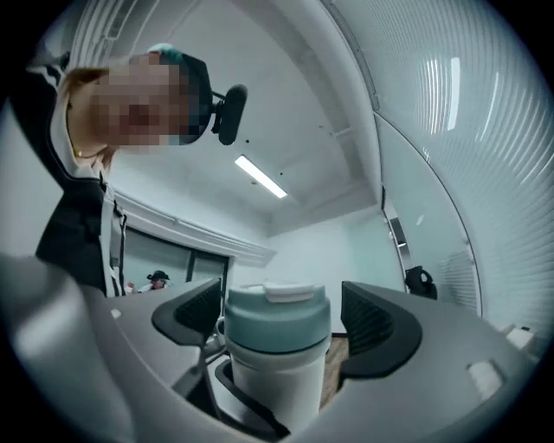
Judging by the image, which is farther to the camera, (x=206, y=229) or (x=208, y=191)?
(x=208, y=191)

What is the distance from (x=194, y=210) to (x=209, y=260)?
1.153 m

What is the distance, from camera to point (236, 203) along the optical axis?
10.736ft

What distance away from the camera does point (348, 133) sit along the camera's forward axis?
164.3 centimetres

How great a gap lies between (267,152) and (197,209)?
1.782 m

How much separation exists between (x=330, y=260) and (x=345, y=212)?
1.089 meters

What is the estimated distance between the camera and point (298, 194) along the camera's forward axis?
136.00 inches

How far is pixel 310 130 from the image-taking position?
194.1 cm

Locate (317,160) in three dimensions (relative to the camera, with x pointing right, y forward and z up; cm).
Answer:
(77.5, 251.7, 121.8)

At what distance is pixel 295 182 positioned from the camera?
3076mm

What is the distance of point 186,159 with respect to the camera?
2187 millimetres

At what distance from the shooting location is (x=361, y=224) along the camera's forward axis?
92.66 inches

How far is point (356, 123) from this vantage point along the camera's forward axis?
141.1 cm

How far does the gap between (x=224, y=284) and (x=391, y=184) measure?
11.654ft

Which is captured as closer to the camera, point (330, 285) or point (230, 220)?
point (330, 285)

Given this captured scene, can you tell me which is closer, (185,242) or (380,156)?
(380,156)

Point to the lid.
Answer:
(277, 313)

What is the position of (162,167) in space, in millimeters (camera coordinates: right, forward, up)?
(-2247, 1910, 995)
